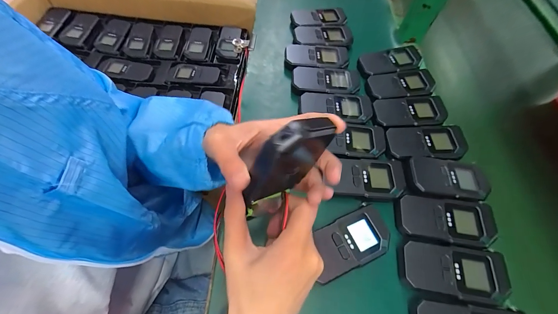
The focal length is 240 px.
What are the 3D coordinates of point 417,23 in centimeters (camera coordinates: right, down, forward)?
(26.2, -25.2, 45.8)

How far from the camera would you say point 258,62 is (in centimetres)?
45.0

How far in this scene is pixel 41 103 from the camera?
0.168 metres

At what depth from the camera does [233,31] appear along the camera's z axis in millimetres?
621

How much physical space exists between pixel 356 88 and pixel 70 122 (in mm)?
380

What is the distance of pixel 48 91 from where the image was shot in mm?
172

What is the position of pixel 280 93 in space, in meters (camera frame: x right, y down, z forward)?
(0.003, -0.110, 0.417)

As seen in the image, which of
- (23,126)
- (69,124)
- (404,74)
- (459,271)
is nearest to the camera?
(23,126)

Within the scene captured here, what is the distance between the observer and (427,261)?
28.4cm

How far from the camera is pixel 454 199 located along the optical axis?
318mm

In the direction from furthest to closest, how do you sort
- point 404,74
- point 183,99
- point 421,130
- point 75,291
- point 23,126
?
point 404,74 → point 421,130 → point 183,99 → point 75,291 → point 23,126

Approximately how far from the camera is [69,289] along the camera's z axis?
227mm

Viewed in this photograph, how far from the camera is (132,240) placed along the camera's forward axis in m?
0.277

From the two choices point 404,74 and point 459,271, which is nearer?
point 459,271

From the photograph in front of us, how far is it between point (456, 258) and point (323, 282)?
0.536 ft

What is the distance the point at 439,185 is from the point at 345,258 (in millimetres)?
168

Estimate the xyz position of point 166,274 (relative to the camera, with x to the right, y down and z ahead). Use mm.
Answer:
(-180, 188, 389)

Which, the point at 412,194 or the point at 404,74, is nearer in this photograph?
the point at 412,194

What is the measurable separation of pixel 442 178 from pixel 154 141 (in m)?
0.372

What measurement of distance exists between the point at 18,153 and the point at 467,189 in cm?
46.1

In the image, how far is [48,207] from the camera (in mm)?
191

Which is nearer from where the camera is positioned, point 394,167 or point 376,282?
point 376,282

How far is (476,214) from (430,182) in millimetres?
65
